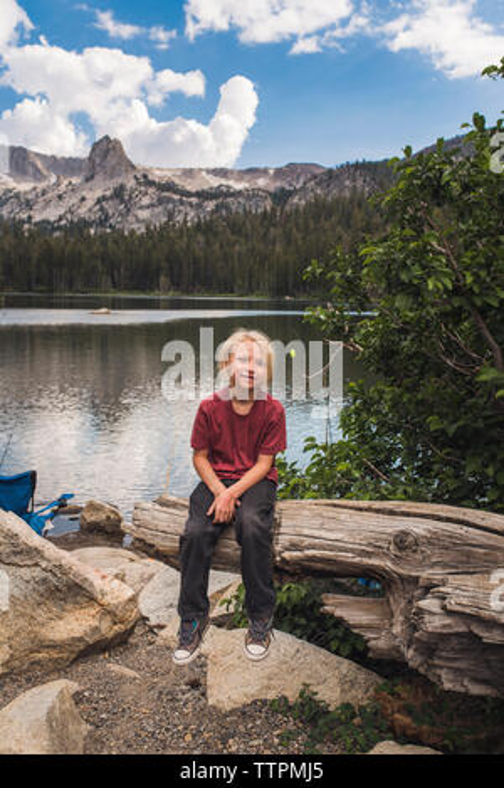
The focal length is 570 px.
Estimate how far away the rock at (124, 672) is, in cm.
550.8
